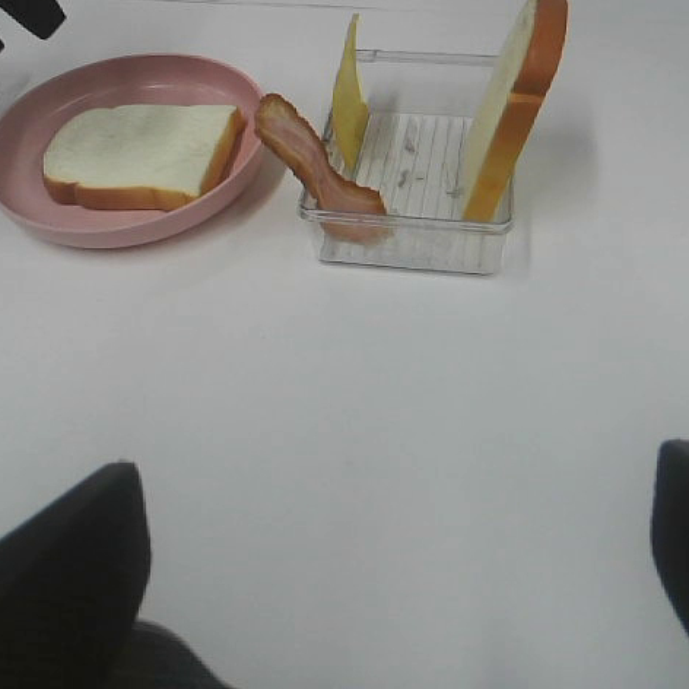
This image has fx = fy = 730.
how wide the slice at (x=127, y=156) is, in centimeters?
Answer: 12.9
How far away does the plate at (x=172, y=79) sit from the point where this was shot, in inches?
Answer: 23.6
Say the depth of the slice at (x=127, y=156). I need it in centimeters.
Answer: 51.7
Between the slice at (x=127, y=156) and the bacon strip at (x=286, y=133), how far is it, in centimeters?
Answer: 14.5
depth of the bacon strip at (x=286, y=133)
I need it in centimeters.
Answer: 43.9
